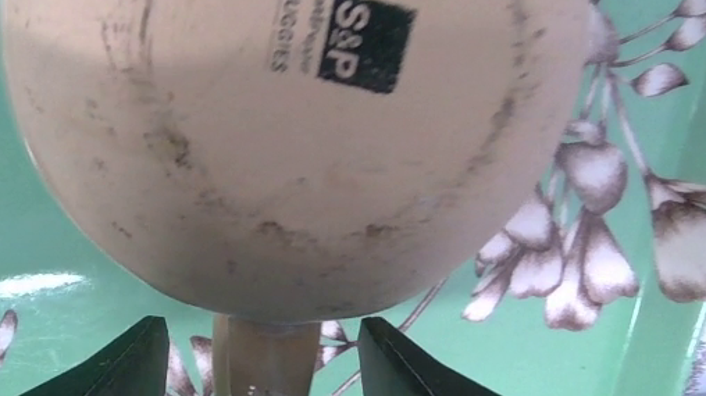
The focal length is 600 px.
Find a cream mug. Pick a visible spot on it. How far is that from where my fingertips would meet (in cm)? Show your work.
Where the fingertips would meet: pixel (266, 322), depth ≈ 14.9 cm
Cream mug: pixel (295, 72), depth ≈ 7.3 cm
Ahead = object depth - fingertip depth = 7.3 - 14.9 = -7.6 cm
Right of the fingertips ≈ 0.5 cm
Down from the fingertips ≈ -4.0 cm
Distance = √(ahead² + right² + down²) = √((-7.6)² + 0.5² + (-4.0)²) = 8.6 cm
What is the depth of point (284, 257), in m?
0.08
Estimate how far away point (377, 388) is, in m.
0.12
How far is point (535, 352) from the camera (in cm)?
20.1
